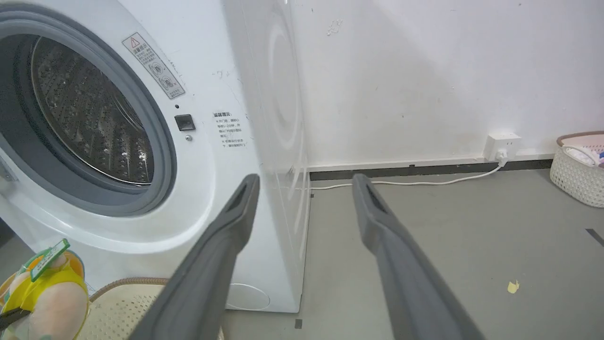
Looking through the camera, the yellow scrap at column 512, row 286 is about 0.553 m away.
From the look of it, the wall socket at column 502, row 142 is 0.842 m from the camera.
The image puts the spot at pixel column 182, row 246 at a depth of 0.435 m.
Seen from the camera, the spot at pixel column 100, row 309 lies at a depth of 0.497 m.
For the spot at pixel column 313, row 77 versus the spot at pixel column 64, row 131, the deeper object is the spot at pixel column 313, row 77.
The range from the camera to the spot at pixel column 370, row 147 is 0.857 m.
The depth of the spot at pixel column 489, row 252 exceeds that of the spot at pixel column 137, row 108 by 0.321 m.
